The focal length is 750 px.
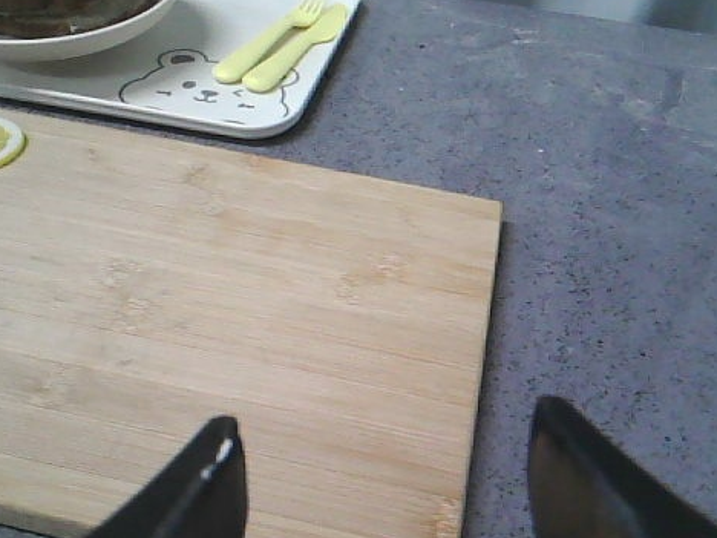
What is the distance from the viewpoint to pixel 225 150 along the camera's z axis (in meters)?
0.45

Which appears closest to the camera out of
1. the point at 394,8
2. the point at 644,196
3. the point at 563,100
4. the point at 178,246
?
the point at 178,246

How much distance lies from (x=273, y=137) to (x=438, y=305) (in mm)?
192

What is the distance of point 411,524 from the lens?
0.28m

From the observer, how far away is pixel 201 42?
1.896 ft

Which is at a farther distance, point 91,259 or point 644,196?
point 644,196

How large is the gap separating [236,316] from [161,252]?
6.0 cm

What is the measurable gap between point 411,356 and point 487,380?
0.04 meters

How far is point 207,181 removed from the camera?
0.42 metres

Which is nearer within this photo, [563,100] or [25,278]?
[25,278]

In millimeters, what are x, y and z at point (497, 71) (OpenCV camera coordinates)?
(109, -155, 588)

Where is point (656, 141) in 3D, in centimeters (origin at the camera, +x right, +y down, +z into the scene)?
(20.9, -8.9, 52.4)

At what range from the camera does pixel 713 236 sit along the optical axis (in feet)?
1.46

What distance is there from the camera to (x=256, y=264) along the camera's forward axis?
0.37 meters

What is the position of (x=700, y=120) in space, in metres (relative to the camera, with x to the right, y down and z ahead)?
(0.252, -0.109, 0.551)

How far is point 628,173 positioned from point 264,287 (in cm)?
26.6

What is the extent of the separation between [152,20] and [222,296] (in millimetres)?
253

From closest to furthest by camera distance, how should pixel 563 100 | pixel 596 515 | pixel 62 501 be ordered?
pixel 596 515 → pixel 62 501 → pixel 563 100

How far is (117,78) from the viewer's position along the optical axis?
0.53m

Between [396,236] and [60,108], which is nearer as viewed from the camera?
[396,236]

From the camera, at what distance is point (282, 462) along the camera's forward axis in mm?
291

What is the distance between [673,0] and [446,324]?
498mm

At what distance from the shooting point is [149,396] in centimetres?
31.1
